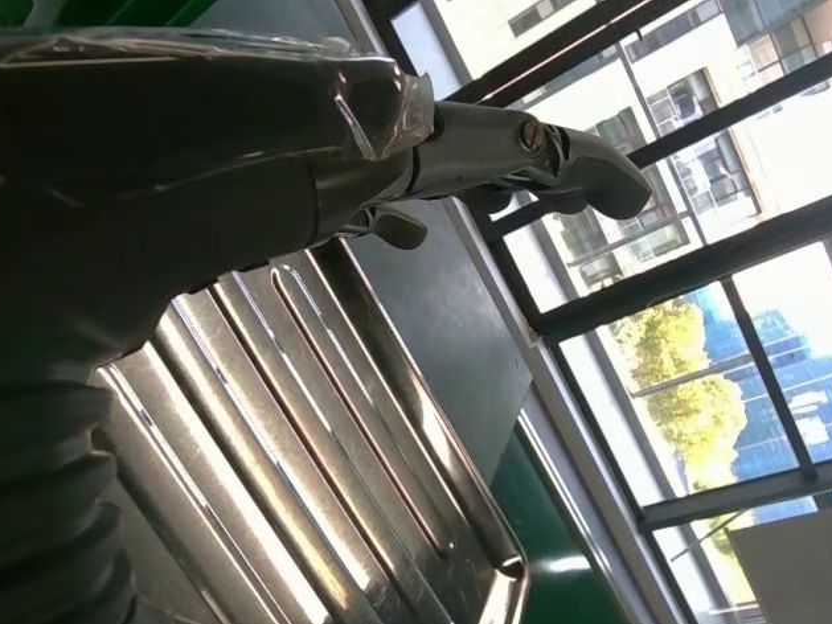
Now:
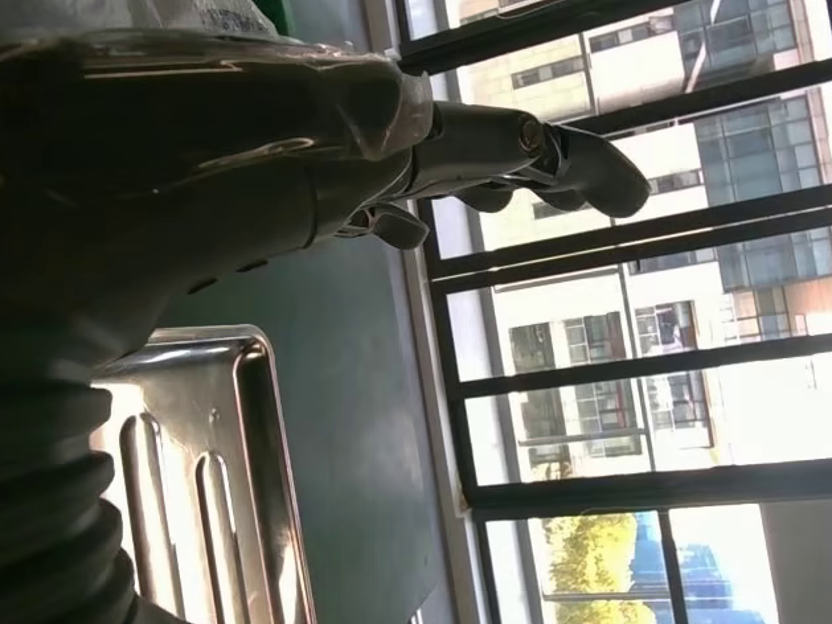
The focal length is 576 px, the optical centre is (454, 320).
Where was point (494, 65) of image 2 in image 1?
out of view
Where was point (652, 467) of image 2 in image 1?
[703, 244]
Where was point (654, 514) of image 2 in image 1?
[717, 287]
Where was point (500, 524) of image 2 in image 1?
[572, 341]
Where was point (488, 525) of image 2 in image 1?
[562, 346]
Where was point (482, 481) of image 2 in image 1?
[543, 309]
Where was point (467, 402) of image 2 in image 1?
[506, 239]
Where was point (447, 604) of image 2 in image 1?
[544, 429]
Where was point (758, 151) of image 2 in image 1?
out of view
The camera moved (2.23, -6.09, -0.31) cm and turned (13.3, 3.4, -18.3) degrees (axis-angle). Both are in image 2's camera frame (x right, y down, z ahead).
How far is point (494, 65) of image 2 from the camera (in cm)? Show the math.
Same point in image 1: out of view, so can't triangulate
Estimated depth: about 282.9 cm
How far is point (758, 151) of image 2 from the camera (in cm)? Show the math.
Same point in image 1: out of view, so can't triangulate
Estimated depth: about 231.1 cm
